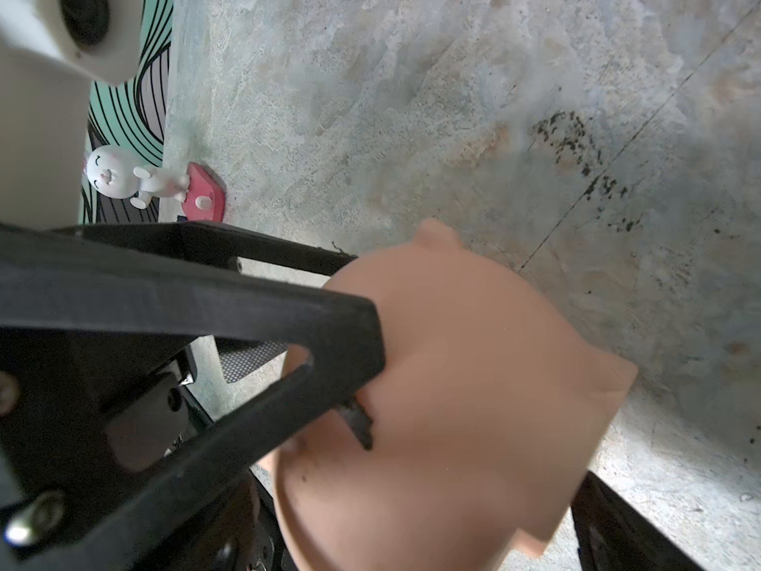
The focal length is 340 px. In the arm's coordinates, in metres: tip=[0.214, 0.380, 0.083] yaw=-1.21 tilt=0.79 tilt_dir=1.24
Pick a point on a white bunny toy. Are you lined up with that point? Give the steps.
White bunny toy: at (124, 177)
Where the gripper would land if it went straight down: (512, 417)
Gap right in the image ≈ -0.332 m
Gap up in the image ≈ 0.153 m
Image right, in the arm's axes = (cos(yaw), sin(yaw)) = (cos(-1.21), sin(-1.21)) = (0.353, -0.936)
Image up, in the arm's axes = (-sin(yaw), cos(yaw)) = (0.936, 0.353)
Move = gap right · image right + gap up · image up = -0.332 · (0.353, -0.936) + 0.153 · (0.936, 0.353) = (0.026, 0.365) m
Goal = tip + move = (0.214, 0.380) + (0.026, 0.365) = (0.240, 0.745) m
Distance to move = √(0.026² + 0.365²) = 0.366 m
Lined up (within 0.02 m)? 0.366 ≥ 0.02, so no
